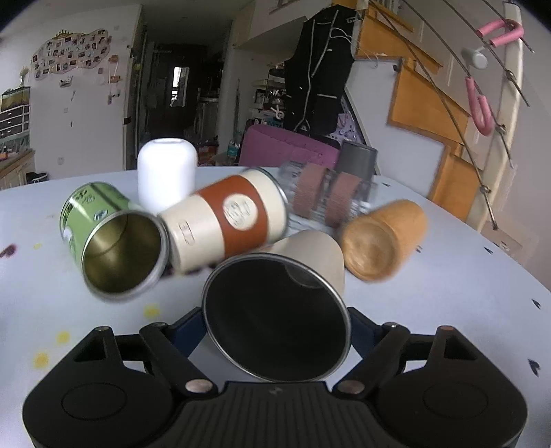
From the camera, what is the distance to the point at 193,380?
2.47 inches

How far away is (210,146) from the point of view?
2629 millimetres

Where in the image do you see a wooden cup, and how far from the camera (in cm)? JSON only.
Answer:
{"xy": [382, 241], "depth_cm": 22.5}

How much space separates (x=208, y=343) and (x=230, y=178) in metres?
0.142

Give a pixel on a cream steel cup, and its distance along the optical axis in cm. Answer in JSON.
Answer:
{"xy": [275, 310], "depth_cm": 16.3}

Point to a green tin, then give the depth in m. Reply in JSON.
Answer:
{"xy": [110, 238], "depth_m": 0.184}

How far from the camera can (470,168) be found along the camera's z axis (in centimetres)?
58.8

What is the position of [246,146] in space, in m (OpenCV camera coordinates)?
(-0.156, -0.577, 1.326)

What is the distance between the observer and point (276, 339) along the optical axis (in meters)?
0.153

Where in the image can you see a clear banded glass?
[323,200]

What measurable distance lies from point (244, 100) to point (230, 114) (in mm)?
237

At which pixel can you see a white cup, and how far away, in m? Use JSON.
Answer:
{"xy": [165, 179], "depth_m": 0.208}

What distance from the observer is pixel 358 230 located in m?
0.239

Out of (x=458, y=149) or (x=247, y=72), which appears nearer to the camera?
(x=458, y=149)

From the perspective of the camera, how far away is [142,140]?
11.080 feet

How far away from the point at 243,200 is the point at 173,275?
0.293 feet

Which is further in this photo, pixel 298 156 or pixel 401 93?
pixel 298 156

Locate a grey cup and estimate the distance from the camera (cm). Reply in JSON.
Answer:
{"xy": [356, 162], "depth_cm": 35.6}

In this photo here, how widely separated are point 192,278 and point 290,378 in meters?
0.124

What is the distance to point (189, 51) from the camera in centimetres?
317.0

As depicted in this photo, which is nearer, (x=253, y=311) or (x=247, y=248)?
(x=253, y=311)

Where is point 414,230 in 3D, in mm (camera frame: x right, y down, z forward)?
(149, -22, 244)

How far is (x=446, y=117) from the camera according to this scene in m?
0.766
